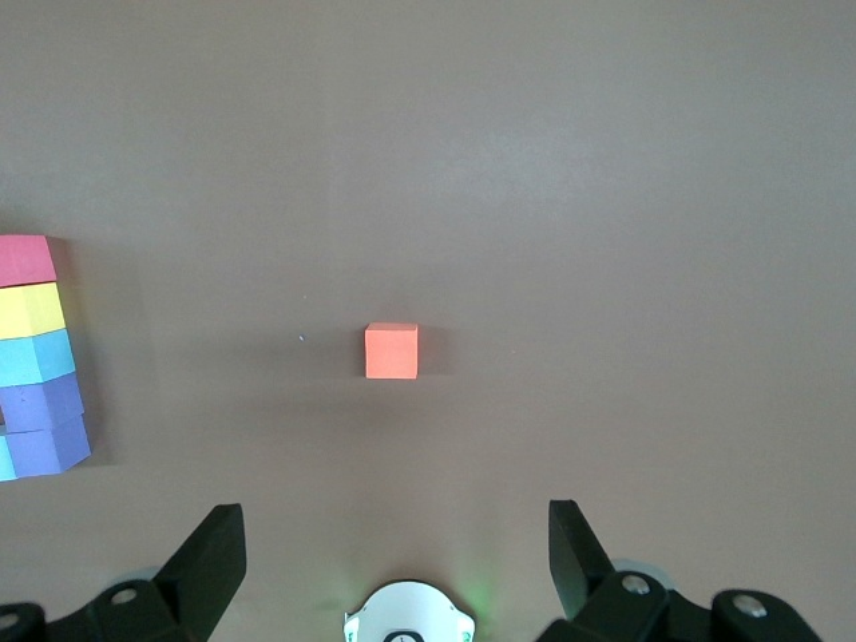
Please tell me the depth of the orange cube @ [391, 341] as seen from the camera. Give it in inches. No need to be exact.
Approx. 25 inches.
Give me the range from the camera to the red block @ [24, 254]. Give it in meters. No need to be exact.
Approx. 0.63 meters.
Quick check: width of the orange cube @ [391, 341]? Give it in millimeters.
Approx. 62 millimeters.
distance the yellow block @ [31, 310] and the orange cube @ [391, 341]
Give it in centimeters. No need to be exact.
Approx. 45 centimeters.
